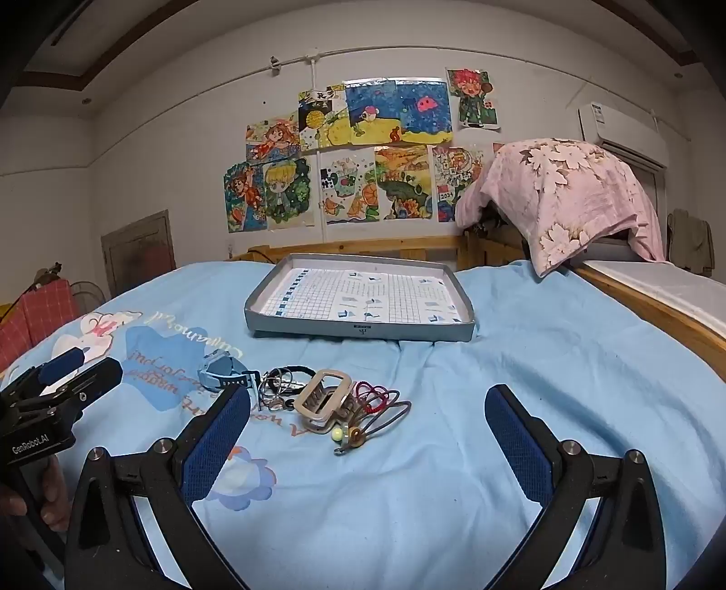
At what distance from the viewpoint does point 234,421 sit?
9.0 centimetres

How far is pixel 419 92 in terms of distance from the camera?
105.8cm

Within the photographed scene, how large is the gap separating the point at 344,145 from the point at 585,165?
1.06m

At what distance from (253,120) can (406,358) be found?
1487 mm

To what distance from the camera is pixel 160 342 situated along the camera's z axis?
0.34 metres

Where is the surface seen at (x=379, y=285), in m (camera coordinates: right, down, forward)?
(0.027, -0.041, 0.539)

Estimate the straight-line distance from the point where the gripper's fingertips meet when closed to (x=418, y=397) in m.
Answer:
0.15

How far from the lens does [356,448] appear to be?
0.21 meters

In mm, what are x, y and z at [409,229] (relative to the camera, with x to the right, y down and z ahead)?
(214, -372, 1301)

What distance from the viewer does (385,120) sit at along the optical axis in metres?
1.13

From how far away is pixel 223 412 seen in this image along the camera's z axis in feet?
0.27

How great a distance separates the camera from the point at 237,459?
190 mm

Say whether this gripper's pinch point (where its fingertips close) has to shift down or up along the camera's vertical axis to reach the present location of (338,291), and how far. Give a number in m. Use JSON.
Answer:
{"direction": "up", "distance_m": 0.066}

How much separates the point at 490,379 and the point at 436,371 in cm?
6.0

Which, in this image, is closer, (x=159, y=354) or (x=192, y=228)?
(x=159, y=354)

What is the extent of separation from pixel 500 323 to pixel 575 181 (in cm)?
42.6

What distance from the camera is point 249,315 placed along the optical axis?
0.40 meters

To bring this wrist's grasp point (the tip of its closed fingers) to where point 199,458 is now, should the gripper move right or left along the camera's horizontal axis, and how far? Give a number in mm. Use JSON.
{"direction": "left", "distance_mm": 50}

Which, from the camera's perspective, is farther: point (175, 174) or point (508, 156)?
point (175, 174)

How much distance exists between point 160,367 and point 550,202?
0.77 meters

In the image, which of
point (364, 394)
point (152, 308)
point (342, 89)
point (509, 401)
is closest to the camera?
point (509, 401)

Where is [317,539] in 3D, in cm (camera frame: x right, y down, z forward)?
(-3.0, 14.7, 12.9)

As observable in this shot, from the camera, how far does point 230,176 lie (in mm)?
1274

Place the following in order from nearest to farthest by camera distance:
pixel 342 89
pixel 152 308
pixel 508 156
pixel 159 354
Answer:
pixel 159 354 → pixel 152 308 → pixel 508 156 → pixel 342 89

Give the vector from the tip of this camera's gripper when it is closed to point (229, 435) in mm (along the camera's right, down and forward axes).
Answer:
(-49, 9, -46)

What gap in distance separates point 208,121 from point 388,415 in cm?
176.0

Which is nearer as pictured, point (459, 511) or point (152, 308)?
point (459, 511)
